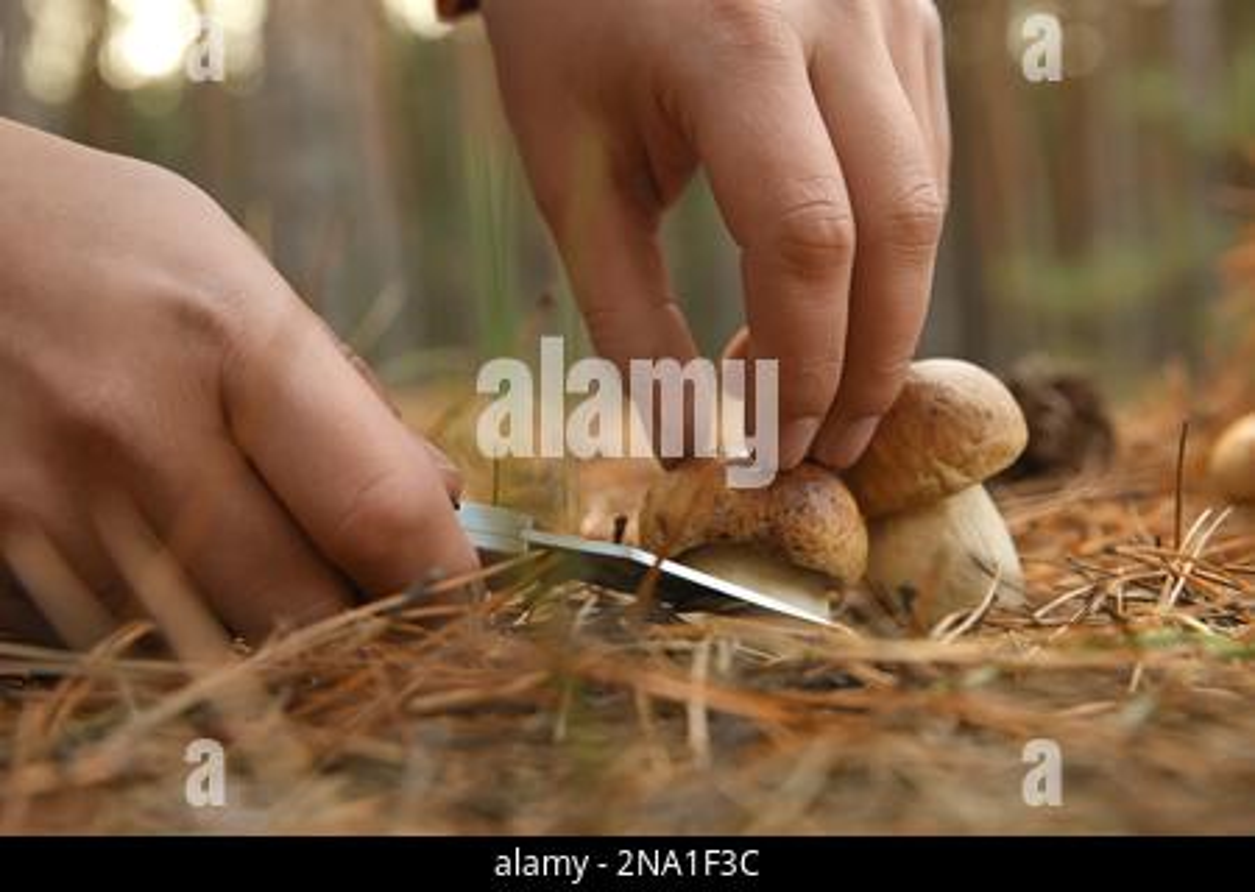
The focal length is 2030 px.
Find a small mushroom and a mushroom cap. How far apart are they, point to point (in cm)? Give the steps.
Small mushroom: at (941, 491), depth ≈ 41.9 cm
Mushroom cap: at (759, 517), depth ≈ 40.0 cm
Gap in the image plane ≈ 3.9 cm
Depth gap = 41.9 − 40.0 = 1.9 cm
Total distance = √(gap in the image plane² + depth gap²) = √(3.9² + 1.9²) = 4.3 cm
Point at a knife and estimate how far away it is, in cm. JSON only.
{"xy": [626, 567], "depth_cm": 38.1}
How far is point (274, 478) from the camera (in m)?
0.353
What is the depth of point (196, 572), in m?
0.362
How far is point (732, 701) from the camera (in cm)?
33.3
